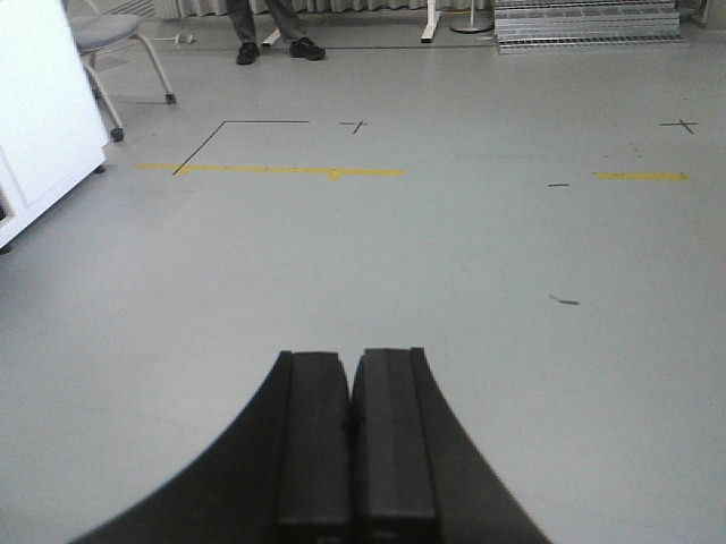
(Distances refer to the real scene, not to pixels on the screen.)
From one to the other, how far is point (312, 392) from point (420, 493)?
0.03 metres

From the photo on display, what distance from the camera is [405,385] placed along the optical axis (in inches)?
5.10

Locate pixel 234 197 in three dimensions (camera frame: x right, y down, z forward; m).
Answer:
(-0.424, -0.178, 2.050)

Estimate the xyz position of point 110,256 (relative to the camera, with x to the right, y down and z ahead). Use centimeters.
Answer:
(-76.6, 3.4, 180.1)

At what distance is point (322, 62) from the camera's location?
3.29 m

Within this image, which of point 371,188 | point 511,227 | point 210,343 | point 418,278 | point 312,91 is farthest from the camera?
point 312,91

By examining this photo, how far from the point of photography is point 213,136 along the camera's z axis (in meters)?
2.53

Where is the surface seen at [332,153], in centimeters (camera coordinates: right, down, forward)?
(-6.9, -37.9, 228.2)

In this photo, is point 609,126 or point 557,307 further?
point 609,126

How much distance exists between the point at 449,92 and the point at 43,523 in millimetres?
2357

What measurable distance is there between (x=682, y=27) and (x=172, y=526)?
394.7cm

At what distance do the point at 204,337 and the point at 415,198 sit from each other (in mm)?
870

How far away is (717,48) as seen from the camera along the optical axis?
9.637ft

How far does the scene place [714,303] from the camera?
1403 millimetres

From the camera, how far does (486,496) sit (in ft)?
0.31

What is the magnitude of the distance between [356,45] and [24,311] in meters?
2.59

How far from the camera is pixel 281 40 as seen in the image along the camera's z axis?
374.0cm

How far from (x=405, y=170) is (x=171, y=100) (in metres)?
1.45

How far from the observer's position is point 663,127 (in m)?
2.22

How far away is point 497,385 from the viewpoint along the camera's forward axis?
124.8 cm

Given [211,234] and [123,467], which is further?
[211,234]

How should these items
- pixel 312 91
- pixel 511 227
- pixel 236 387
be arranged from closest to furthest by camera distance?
pixel 236 387 < pixel 511 227 < pixel 312 91

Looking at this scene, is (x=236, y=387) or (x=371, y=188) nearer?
(x=236, y=387)
